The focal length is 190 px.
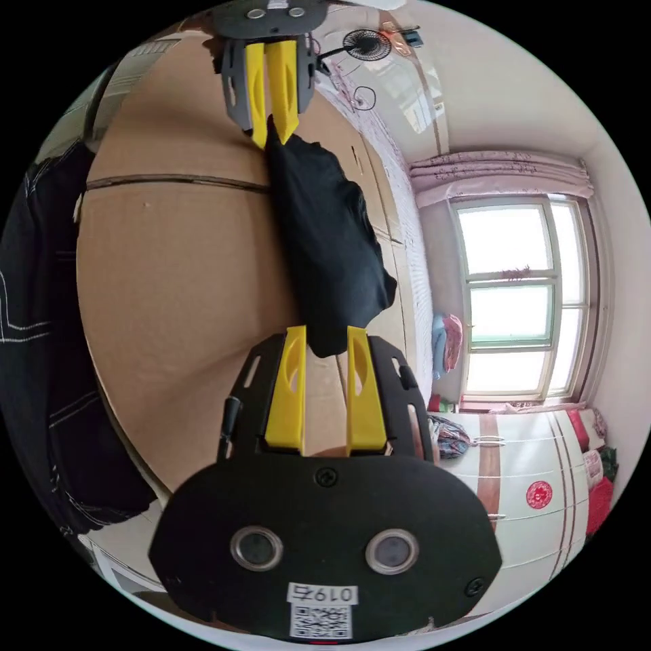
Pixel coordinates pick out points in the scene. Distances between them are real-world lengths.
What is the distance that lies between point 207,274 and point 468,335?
2.834 meters

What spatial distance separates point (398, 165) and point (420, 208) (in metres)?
0.854

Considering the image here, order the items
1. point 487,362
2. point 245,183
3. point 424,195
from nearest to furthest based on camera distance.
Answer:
point 245,183
point 424,195
point 487,362

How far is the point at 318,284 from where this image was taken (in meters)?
0.198

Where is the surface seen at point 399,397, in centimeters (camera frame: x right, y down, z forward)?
(3.0, 2.9, 7.5)

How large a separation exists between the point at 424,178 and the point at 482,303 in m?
1.753

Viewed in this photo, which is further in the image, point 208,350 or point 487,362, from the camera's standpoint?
point 487,362

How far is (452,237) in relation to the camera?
5.967 ft

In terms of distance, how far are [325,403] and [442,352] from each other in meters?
1.975

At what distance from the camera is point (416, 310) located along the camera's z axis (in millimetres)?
1117

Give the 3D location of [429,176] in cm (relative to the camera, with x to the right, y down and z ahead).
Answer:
(115.0, -173.1, 156.3)

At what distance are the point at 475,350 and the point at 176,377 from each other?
10.065ft

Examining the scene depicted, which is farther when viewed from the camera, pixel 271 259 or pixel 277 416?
pixel 271 259

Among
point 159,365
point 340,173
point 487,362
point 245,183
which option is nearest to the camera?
point 159,365

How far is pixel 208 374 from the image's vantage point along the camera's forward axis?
0.441 ft

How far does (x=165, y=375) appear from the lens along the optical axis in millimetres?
106

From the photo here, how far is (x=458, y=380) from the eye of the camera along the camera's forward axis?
228.5cm

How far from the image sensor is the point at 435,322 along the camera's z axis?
1.916 meters

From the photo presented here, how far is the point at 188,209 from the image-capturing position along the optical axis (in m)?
0.118

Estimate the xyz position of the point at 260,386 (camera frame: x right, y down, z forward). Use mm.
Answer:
(-29, 25, 77)

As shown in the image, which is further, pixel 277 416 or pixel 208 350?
pixel 208 350

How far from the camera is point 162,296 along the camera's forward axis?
0.108m

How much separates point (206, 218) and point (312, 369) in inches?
8.11
